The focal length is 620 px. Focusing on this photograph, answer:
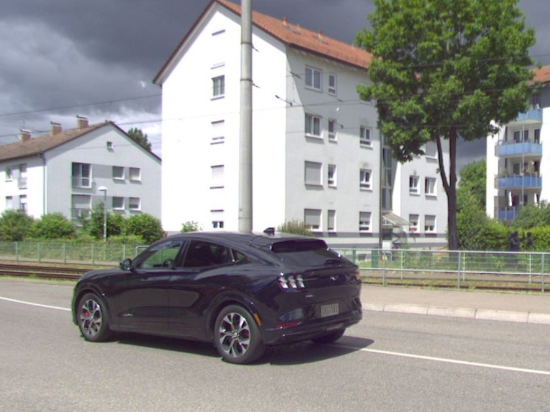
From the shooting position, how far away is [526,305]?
10990 millimetres

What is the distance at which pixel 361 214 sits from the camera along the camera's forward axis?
39.2m

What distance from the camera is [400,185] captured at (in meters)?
41.9

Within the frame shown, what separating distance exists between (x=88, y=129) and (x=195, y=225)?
28.4 meters

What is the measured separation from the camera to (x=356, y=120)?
128 ft

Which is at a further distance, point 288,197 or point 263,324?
point 288,197

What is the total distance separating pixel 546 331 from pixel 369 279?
4.06m

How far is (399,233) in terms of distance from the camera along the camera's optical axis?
41.8 m

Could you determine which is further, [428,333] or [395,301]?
[428,333]

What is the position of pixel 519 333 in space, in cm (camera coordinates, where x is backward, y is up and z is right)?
(-900, -191, 377)

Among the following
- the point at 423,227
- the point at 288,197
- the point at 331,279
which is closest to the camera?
the point at 331,279

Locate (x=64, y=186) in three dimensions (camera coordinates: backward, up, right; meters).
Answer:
(-57.66, 1.53, -17.75)

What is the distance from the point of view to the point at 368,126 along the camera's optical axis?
3985 cm

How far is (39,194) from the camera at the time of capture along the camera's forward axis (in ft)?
189

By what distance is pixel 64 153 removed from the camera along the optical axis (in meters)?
57.8

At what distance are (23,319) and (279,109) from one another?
2484 cm

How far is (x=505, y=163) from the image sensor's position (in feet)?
170

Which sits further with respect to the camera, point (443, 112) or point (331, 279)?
point (443, 112)

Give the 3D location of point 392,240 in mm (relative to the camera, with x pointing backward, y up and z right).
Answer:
(-42185, -2344, 8166)

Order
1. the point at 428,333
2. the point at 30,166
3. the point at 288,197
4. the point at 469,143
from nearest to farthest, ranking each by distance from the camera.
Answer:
the point at 428,333 < the point at 469,143 < the point at 288,197 < the point at 30,166

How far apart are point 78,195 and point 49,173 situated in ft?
9.69

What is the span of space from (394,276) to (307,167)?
2921 centimetres

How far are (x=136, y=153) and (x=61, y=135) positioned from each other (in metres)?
10.1
